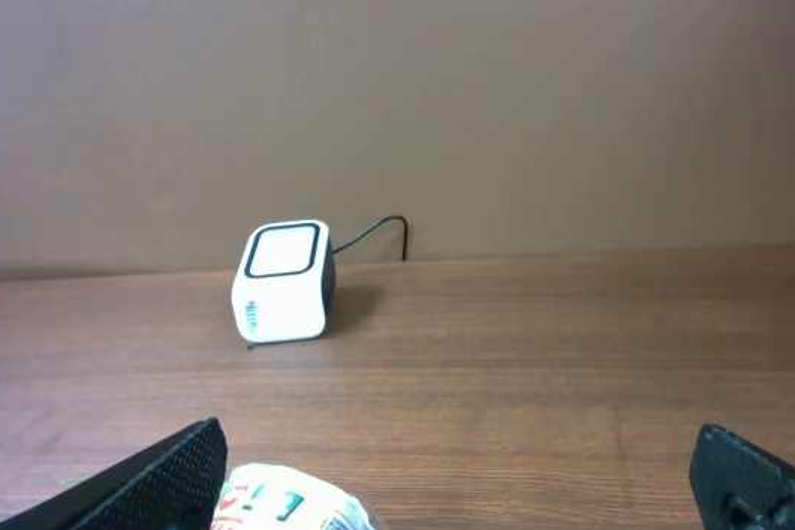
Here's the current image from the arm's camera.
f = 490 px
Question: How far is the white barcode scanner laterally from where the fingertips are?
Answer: left by 171 mm

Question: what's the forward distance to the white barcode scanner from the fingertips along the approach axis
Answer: around 350 mm

